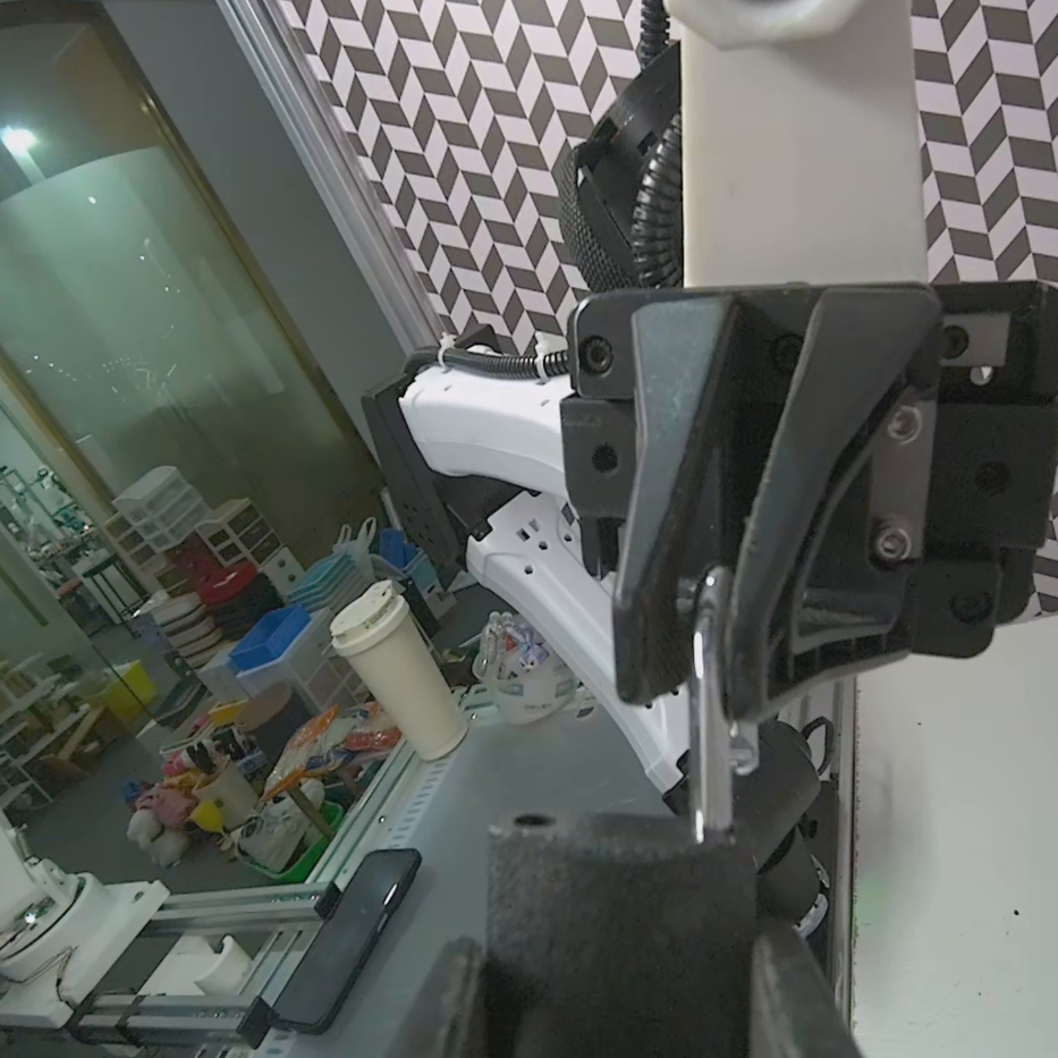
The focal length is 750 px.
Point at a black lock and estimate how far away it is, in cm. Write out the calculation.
Pixel: (608, 891)
Edge pixels: (487, 958), (750, 965)
Apparent span = sqrt((750 - 487)^2 + (965 - 958)^2) = 263 px
Actual span ≈ 3.0 cm
Depth = focal length * actual span / apparent span = 750 * 3.0 / 263 = 8.6 cm
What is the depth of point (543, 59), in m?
0.599
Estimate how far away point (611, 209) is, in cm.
24.0
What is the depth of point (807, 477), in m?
0.106
